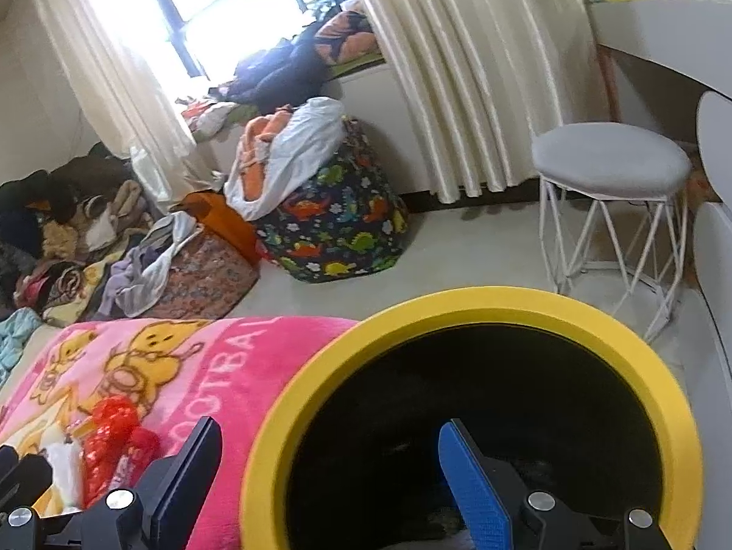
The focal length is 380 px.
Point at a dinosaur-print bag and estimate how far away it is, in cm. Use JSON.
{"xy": [341, 225], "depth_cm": 116.0}
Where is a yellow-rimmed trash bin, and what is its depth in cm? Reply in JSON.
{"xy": [554, 388], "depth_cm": 24.7}
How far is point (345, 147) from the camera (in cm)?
106.2
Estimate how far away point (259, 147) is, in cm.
105.2
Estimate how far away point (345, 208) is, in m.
1.128
